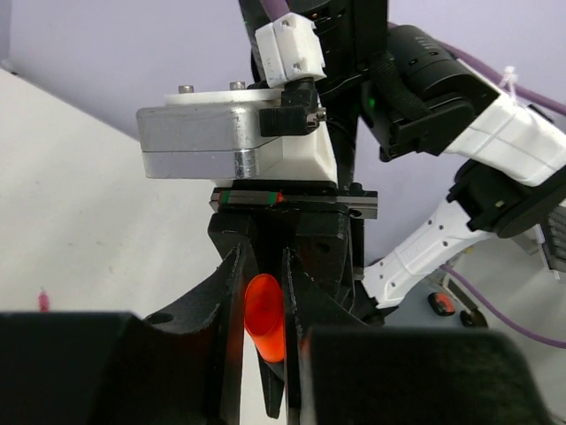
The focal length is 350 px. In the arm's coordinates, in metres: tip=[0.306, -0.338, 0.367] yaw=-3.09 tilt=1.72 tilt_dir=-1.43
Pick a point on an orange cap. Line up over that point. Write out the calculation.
Orange cap: pixel (263, 312)
Where the gripper would land: below the picture
Gap right in the picture ≈ 0.002 m
Gap up in the picture ≈ -0.026 m, ignoring height (the point only appears above the landing spot because of the viewpoint)
Picture right, in the arm's axes = (cos(yaw), sin(yaw)) = (cos(-3.09), sin(-3.09)) = (-0.999, -0.052)
Picture up, in the arm's axes = (-sin(yaw), cos(yaw)) = (0.052, -0.999)
Move = gap right × picture right + gap up × picture up = 0.002 × (-0.999, -0.052) + (-0.026) × (0.052, -0.999) = (-0.003, 0.026) m
Goal = tip + move = (0.306, -0.338) + (-0.003, 0.026) = (0.303, -0.312) m
Distance to move = √((-0.003)² + 0.026²) = 0.026 m
Lined up before moving (within 0.02 m)? 0.026 ≥ 0.02, so no
